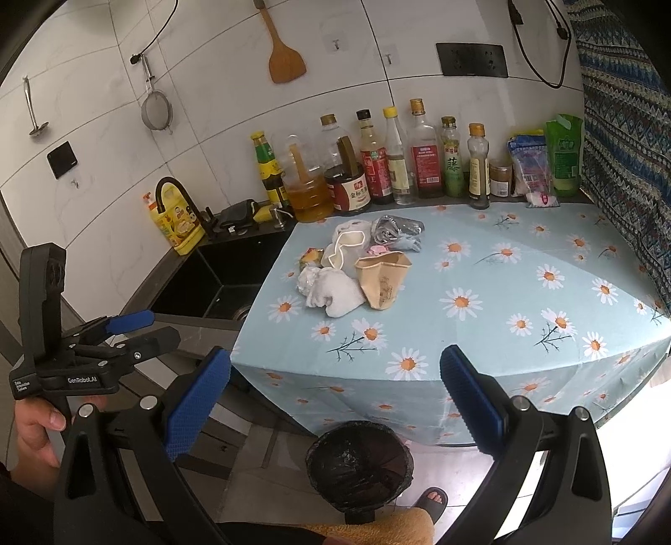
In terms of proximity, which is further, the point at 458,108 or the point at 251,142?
the point at 251,142

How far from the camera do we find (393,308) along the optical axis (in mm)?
391

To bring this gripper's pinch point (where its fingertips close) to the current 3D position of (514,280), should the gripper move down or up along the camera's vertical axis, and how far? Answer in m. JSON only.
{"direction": "up", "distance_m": 0.034}

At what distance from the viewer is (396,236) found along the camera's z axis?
43.0cm

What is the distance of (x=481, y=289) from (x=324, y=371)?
0.903 feet

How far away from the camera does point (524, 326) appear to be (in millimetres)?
289

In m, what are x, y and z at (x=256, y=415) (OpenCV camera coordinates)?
(-0.389, 0.703, 1.147)

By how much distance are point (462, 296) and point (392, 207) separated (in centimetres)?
32.4

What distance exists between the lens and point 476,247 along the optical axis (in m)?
0.430

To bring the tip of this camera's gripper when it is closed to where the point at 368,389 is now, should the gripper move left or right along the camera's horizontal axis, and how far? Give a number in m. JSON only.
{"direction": "right", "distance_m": 0.051}

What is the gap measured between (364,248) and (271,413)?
1.079m

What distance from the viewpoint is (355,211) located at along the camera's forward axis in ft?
2.050

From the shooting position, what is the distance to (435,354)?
314 millimetres

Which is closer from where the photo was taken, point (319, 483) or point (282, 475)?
point (319, 483)

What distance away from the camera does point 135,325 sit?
0.684ft

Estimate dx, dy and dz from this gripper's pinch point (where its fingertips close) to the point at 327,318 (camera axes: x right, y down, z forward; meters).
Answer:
(-0.009, 0.028, 0.287)

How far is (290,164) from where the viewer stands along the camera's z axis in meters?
0.600

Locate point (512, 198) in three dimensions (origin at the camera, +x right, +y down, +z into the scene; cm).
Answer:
(45.1, -20.0, 50.8)

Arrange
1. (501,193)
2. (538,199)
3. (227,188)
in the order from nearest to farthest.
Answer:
(538,199) → (501,193) → (227,188)

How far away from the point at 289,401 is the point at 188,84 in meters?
0.913

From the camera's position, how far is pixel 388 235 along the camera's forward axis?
0.438m

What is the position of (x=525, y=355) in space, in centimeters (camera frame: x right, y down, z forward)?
(25.7, 10.2, 26.1)

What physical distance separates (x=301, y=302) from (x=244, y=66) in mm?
629

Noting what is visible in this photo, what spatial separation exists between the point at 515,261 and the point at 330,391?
1.294ft

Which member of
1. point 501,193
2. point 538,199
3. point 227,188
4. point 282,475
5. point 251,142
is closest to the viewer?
point 538,199

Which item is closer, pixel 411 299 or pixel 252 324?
pixel 411 299

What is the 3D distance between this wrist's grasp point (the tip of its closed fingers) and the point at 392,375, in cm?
21.8
